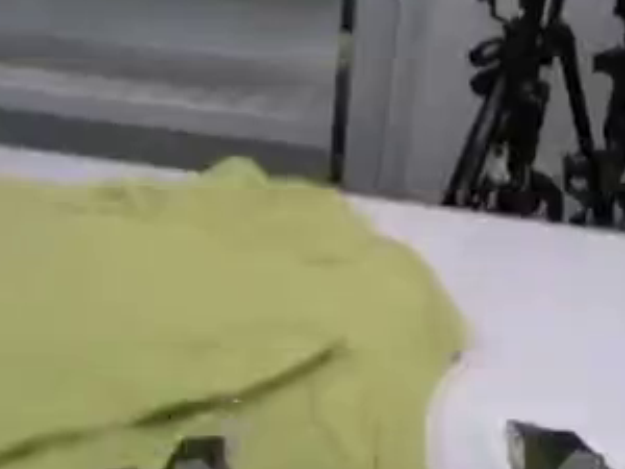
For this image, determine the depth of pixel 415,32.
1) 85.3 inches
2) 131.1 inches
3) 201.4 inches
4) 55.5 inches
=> 4)
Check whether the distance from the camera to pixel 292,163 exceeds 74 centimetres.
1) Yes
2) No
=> 1)
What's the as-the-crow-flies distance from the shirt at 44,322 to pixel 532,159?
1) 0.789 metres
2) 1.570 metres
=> 1)
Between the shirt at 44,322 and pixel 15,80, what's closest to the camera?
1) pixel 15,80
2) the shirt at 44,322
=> 2)
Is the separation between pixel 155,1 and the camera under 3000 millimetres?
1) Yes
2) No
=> 1)
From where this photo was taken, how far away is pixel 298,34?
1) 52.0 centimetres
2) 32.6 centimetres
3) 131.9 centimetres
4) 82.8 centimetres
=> 3)
